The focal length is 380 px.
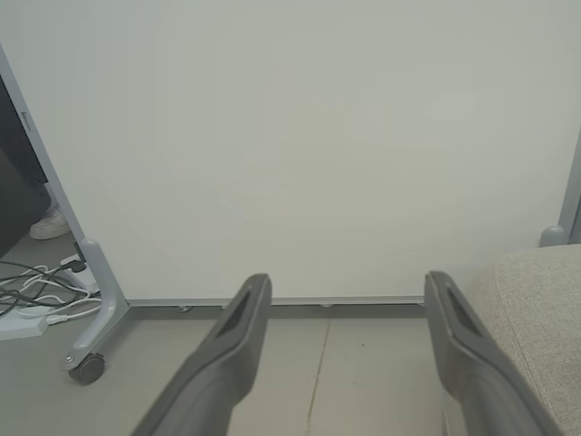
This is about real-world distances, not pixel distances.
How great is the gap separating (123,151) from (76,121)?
90mm

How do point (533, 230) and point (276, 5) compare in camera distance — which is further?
point (533, 230)

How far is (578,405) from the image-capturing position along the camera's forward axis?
0.24 m

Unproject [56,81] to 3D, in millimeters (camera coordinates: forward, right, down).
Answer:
(699, -395, -231)

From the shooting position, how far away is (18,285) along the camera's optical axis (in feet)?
3.97

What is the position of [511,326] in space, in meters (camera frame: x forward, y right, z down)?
(0.334, 0.207, 0.103)

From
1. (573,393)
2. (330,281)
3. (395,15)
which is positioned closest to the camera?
(573,393)

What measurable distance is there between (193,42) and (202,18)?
0.130ft

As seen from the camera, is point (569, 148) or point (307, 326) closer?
point (569, 148)

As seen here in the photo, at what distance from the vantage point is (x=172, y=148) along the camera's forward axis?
722mm

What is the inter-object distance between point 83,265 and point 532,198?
1.21 meters

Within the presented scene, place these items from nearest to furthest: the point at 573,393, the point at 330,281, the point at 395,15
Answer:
1. the point at 573,393
2. the point at 395,15
3. the point at 330,281

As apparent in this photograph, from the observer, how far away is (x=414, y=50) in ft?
1.86

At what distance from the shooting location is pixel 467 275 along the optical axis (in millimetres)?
733

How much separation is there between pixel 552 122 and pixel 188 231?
0.70 metres

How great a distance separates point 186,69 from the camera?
25.52 inches

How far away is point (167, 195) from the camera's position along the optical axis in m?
0.77

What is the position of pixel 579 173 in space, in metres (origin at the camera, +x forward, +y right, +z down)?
(0.602, 0.500, -0.077)

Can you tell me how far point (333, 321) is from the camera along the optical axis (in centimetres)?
84.4

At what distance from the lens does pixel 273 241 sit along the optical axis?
0.78 meters

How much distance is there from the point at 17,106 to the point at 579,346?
890 mm

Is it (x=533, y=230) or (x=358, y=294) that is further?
(x=358, y=294)

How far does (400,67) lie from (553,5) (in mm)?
232
